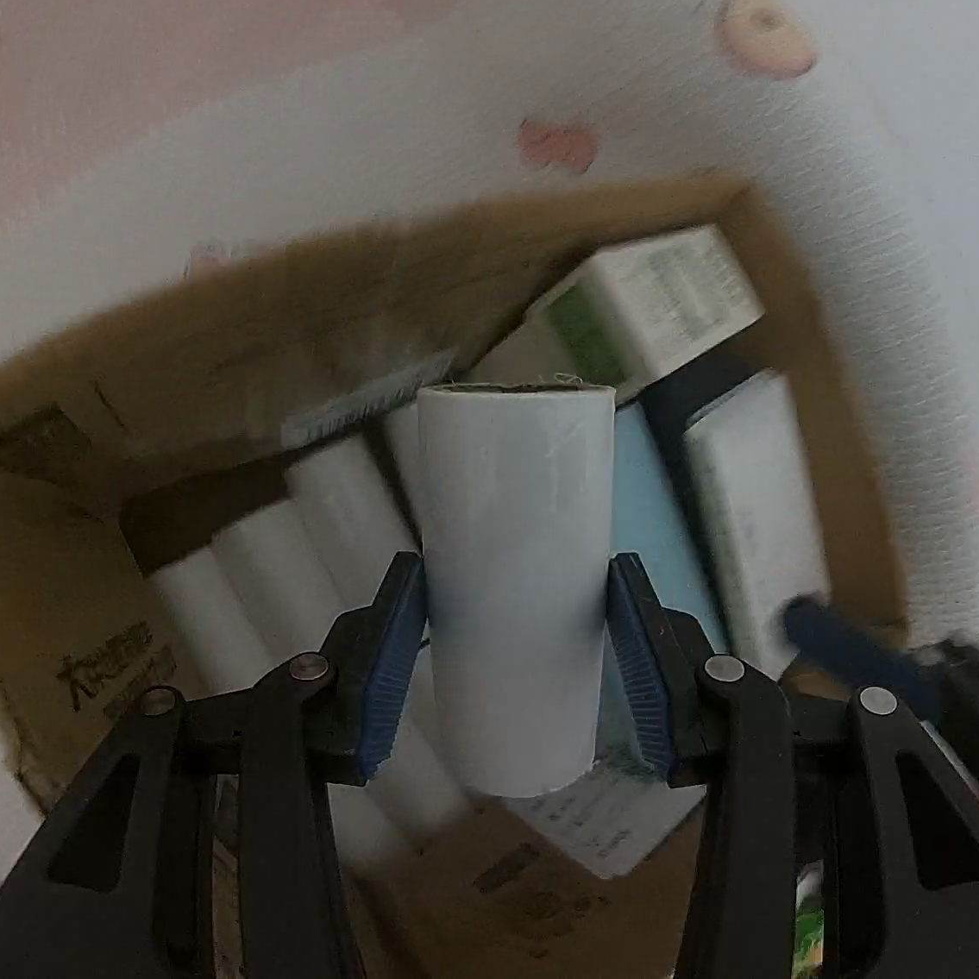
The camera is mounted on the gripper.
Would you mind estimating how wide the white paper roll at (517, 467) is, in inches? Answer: roughly 1.5 inches
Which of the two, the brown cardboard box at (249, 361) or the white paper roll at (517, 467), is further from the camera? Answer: the brown cardboard box
